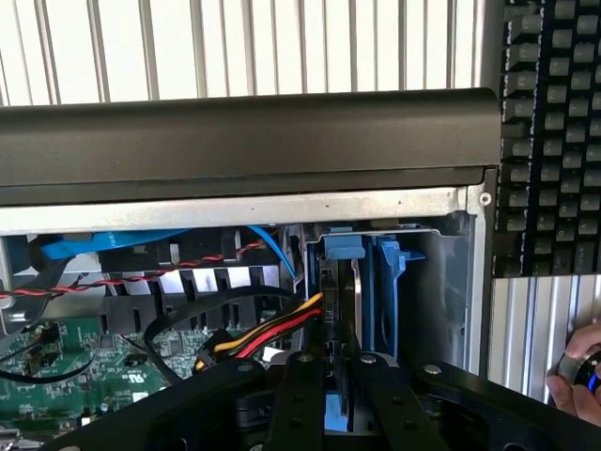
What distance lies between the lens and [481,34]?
0.975ft

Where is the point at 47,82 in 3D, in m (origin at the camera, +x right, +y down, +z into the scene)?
(-0.205, -0.119, 0.296)

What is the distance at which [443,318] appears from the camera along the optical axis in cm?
19.3

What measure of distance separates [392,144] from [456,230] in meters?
0.052

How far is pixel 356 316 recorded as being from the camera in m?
0.171

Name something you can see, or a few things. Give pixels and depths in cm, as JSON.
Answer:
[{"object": "disk", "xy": [340, 309], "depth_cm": 17.0}, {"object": "keyboard", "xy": [553, 141], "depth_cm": 27.5}]

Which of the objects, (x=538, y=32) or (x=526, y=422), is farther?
(x=538, y=32)

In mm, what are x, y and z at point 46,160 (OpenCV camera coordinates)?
(-94, -26, 135)

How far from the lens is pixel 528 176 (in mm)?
279

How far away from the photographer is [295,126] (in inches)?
5.36

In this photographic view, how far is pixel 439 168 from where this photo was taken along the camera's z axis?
14.0cm

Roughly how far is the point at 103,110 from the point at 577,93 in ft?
1.040

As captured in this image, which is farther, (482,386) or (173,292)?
(173,292)

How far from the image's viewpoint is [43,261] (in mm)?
172

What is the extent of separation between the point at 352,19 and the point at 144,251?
240 millimetres

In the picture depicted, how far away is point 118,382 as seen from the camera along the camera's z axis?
1.041 feet

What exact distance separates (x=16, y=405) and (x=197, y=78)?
0.321m

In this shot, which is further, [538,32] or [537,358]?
[537,358]
